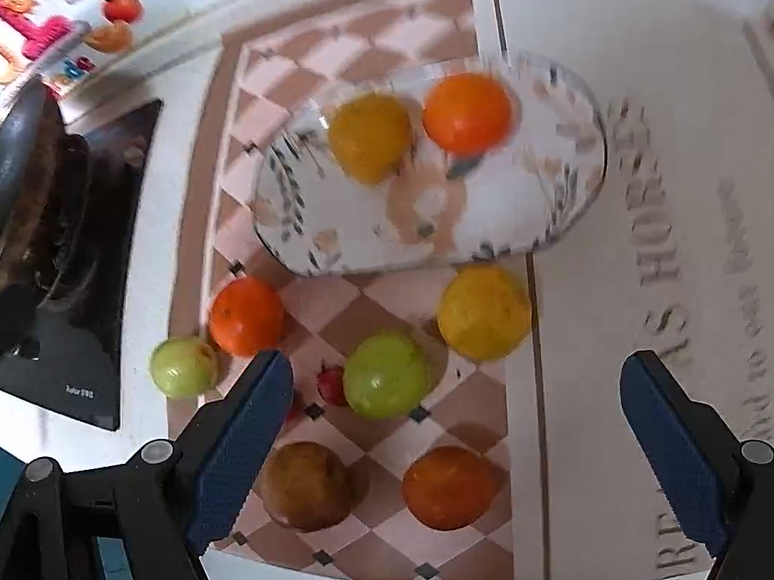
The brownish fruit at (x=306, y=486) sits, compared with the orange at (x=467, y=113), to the left in the photo.
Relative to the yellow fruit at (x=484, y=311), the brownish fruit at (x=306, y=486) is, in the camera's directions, 111 mm left, 116 mm down and 14 mm back.
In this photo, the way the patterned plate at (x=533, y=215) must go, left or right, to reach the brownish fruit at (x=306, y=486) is left.
